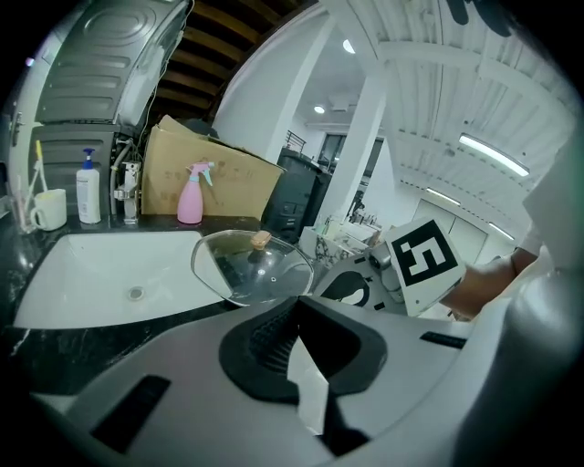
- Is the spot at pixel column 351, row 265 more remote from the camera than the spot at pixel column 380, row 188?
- no
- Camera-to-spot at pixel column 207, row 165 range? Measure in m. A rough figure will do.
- 0.4 metres
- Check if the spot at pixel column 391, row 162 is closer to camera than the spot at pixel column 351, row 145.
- no
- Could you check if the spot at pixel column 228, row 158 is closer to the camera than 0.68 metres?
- yes
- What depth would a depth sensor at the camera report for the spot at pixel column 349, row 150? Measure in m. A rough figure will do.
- 1.3 metres
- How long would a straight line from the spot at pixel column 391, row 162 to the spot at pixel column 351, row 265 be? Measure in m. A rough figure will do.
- 4.5 metres
